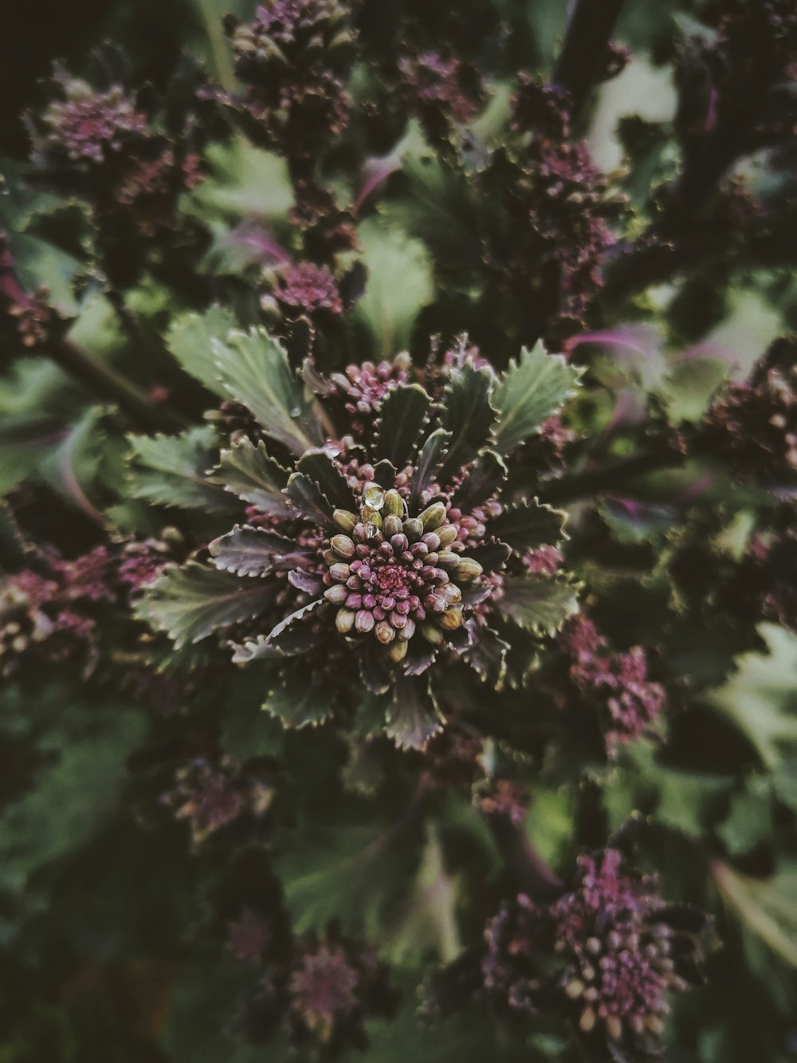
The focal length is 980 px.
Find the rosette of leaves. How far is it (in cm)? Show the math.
Location: (373, 542)
Opposite edges: (169, 635), (577, 376)
Apparent size = √((577 - 169)² + (635 - 376)²) = 483 px
True size ≈ 11.0 cm
Depth = focal length · true size / apparent size = 980 · 11.0 / 483 = 22.3 cm
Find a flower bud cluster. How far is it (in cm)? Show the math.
Location: (398, 572)
Opposite edges: (366, 485), (433, 644)
Apparent size = √((433 - 366)² + (644 - 485)²) = 173 px
True size ≈ 3.7 cm
Depth = focal length · true size / apparent size = 980 · 3.7 / 173 = 21.0 cm
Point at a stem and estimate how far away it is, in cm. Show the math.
Location: (111, 387)
Opposite edges: (49, 342), (178, 431)
Apparent size = √((178 - 49)² + (431 - 342)²) = 157 px
True size ≈ 5.2 cm
Depth = focal length · true size / apparent size = 980 · 5.2 / 157 = 32.5 cm
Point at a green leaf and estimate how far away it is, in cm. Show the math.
Location: (200, 602)
Opposite edges: (134, 608), (274, 594)
Apparent size = √((274 - 134)² + (608 - 594)²) = 141 px
True size ≈ 3.3 cm
Depth = focal length · true size / apparent size = 980 · 3.3 / 141 = 22.9 cm
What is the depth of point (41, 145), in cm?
29.7
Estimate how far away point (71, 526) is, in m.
0.336
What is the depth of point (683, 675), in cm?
34.7
